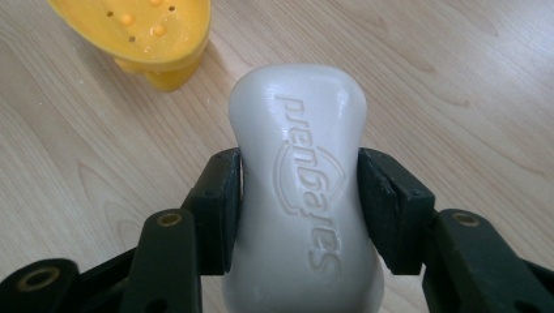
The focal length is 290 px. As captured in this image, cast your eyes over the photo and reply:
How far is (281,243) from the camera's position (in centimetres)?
7.5

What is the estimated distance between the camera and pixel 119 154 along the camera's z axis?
185 mm

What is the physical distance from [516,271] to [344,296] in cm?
3.7

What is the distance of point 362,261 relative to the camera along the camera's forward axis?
77mm

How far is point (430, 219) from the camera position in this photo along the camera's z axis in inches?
2.69

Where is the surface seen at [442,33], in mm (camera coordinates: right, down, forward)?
(121, -90, 205)

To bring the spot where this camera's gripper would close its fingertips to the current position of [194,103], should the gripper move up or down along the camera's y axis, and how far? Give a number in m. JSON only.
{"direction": "up", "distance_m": 0.042}

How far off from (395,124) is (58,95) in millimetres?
230

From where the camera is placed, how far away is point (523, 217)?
0.177 metres

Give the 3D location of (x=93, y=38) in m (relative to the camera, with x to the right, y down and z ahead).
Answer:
(-0.095, -0.061, 0.147)

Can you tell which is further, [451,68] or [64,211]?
[451,68]

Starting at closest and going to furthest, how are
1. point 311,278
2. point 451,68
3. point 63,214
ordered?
point 311,278
point 63,214
point 451,68

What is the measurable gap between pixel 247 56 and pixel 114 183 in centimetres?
12.2

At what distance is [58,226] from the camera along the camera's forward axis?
0.573 feet

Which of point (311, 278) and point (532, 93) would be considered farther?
point (532, 93)

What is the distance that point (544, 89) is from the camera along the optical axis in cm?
19.6

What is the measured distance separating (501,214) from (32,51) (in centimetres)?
33.5

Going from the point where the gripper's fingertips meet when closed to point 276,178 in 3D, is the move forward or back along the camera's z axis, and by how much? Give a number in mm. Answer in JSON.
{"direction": "back", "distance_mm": 33}

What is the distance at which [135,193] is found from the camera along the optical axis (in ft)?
0.587

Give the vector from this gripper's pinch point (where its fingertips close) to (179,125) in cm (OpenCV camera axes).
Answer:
(-7.3, -2.7, 7.6)

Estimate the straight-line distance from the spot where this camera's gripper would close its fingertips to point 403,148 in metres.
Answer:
0.105

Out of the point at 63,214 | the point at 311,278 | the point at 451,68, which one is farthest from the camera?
the point at 451,68

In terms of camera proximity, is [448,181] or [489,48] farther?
[489,48]

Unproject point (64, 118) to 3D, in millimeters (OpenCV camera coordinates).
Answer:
(-143, -26, 190)

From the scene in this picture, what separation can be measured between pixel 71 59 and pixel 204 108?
0.104 metres

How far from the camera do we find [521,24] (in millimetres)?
207

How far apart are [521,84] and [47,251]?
1.081 feet
